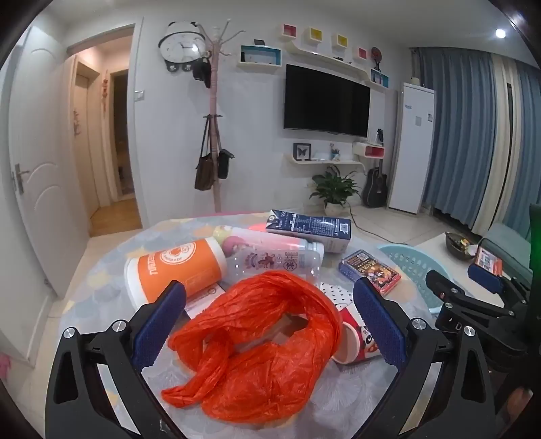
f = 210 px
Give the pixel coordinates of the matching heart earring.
not visible
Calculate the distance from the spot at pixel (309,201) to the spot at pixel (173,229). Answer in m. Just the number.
1.926
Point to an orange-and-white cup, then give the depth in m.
(176,274), 0.193 m
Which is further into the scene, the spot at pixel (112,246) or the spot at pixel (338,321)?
spot at pixel (112,246)
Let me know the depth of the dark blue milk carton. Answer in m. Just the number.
0.304
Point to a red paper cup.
(355,341)
